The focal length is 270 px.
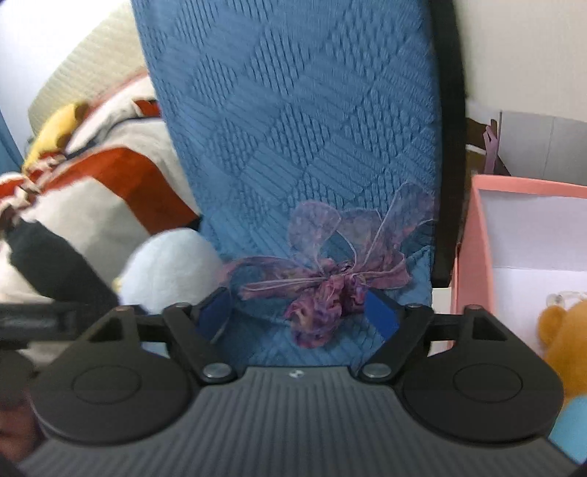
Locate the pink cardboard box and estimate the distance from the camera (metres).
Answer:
(474, 264), 0.168 metres

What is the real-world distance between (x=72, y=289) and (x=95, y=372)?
316 millimetres

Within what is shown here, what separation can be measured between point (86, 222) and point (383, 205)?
362 mm

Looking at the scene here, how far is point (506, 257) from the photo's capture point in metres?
0.212

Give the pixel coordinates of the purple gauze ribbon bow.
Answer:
(327, 281)

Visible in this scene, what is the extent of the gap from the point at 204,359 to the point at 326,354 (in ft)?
0.574

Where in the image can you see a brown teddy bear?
[561,338]

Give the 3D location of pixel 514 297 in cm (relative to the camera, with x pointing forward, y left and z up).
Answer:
(20.2, -21.3, -5.7)

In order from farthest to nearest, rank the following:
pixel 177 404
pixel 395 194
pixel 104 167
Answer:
1. pixel 104 167
2. pixel 395 194
3. pixel 177 404

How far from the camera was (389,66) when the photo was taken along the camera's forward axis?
159 millimetres

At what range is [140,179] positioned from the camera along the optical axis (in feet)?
1.156

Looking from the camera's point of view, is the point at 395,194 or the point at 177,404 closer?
the point at 177,404

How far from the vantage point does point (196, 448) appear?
34 mm

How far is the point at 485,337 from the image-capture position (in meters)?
0.074

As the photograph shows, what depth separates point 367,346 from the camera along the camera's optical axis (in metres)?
0.213

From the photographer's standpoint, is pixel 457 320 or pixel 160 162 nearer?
pixel 457 320

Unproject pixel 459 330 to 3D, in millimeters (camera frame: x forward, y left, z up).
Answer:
(76, -54, -30)

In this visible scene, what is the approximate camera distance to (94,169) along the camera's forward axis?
1.077ft

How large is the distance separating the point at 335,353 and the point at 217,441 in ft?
0.638

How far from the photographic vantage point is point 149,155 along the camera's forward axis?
0.375 metres
